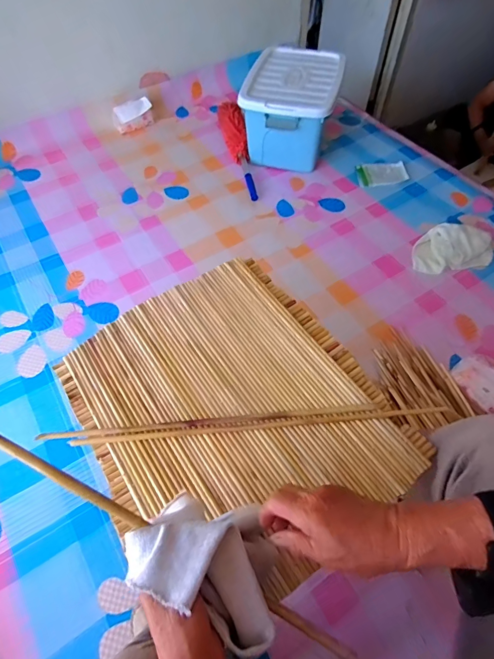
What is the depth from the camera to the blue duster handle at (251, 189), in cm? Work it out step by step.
Opposite edges: (247, 172), (255, 201)
Real span across the view ≈ 10.3 cm
Apparent span = √((255 − 247)² + (201 − 172)²) = 30 px
Focal length ≈ 390 px
Depth = focal length × real span / apparent span = 390 × 10.3 / 30 = 133.9 cm
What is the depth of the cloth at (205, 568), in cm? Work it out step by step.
Opposite edges: (241, 506), (241, 658)
Real span across the view ≈ 14.2 cm
Apparent span = 658 − 506 = 152 px
Depth = focal length × real span / apparent span = 390 × 14.2 / 152 = 36.4 cm
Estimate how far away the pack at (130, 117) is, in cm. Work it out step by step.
Opposite edges: (114, 119), (152, 107)
Real span across the view ≈ 15.7 cm
Apparent span = √((152 − 114)² + (119 − 107)²) = 40 px
Depth = focal length × real span / apparent span = 390 × 15.7 / 40 = 153.1 cm
